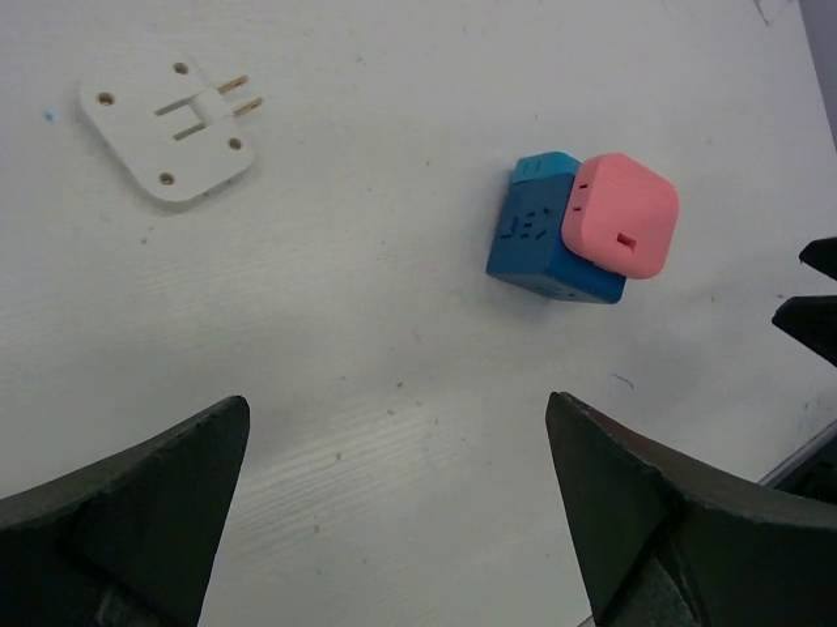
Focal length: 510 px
If someone pokes the left side of the plug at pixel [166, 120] from the camera's perspective, does it slide closer or farther with respect to the pink block at pixel [623, 208]?

closer

Would shifting the plug to the left, in the camera's view, reduce its clearance from the blue cube at pixel [530, 257]?

no

If the image is read out row by row starting from the top, is the blue cube at pixel [530, 257] reached after the plug?

yes

